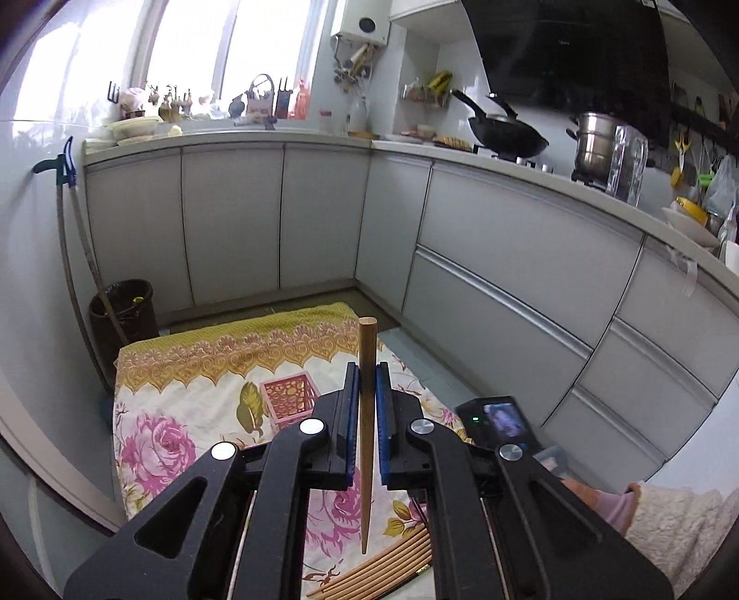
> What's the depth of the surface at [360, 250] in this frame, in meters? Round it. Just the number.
1.39
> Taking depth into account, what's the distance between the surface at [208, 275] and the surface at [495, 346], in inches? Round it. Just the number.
44
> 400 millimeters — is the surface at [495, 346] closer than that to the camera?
No.
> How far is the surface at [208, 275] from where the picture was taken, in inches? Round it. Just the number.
40
